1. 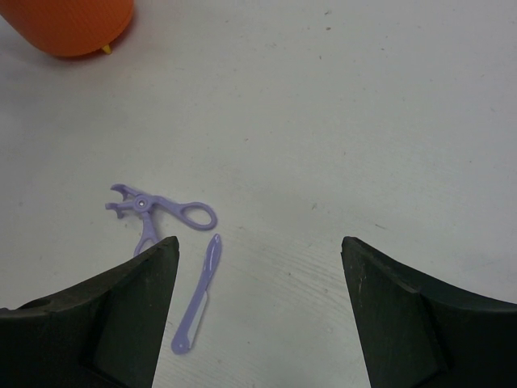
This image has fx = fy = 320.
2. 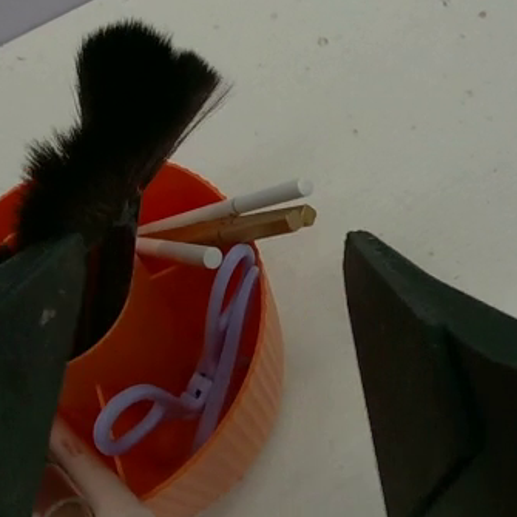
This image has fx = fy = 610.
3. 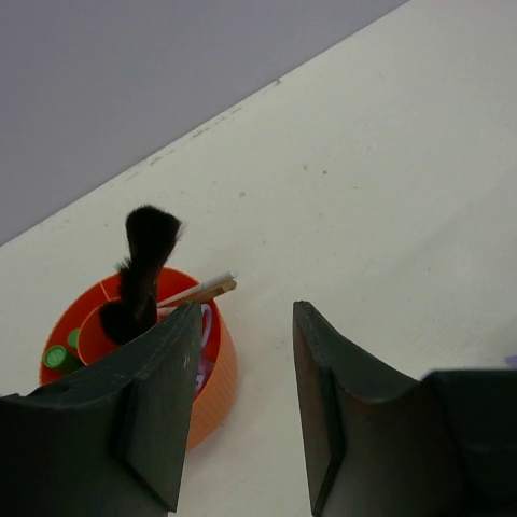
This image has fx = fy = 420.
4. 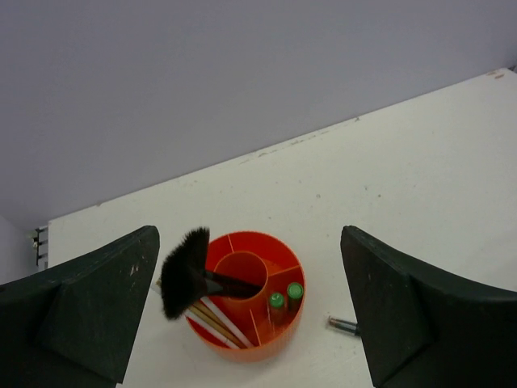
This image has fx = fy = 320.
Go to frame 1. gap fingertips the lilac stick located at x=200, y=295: 15.1cm
